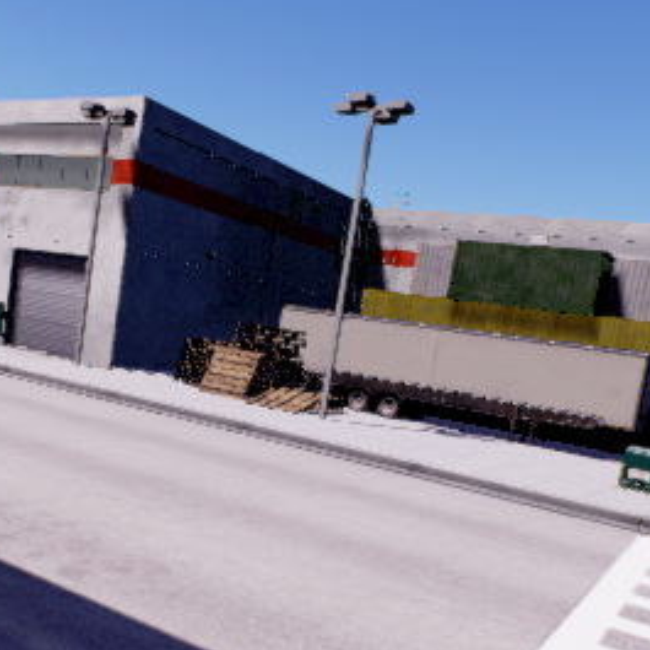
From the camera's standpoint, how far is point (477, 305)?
37.0m

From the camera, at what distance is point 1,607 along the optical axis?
6997 mm

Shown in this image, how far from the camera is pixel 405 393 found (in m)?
30.0

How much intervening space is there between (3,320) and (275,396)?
634 inches

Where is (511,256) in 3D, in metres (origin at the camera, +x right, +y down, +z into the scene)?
(7.98, -2.80, 36.29)

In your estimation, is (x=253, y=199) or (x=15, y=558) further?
(x=253, y=199)

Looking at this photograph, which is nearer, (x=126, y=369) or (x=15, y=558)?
(x=15, y=558)

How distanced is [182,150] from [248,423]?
57.2 feet

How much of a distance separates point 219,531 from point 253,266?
3053 centimetres

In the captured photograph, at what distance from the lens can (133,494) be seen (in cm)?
1231

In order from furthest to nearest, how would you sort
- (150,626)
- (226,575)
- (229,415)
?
(229,415), (226,575), (150,626)

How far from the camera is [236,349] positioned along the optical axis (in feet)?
93.7

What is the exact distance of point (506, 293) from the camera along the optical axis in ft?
119

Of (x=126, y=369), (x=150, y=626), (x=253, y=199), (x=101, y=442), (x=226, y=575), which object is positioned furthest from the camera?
(x=253, y=199)

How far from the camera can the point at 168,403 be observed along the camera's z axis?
896 inches

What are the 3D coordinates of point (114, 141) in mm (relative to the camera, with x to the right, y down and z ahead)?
(-8921, -7497, 32997)

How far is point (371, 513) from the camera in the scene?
13898 mm

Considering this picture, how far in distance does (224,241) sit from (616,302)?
1804 cm

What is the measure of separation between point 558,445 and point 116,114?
21634 millimetres

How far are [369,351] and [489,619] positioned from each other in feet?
82.0

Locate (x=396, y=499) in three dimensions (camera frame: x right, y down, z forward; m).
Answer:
(1.36, 3.53, 15.62)

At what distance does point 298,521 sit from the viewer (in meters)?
12.4

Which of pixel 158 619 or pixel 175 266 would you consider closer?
pixel 158 619
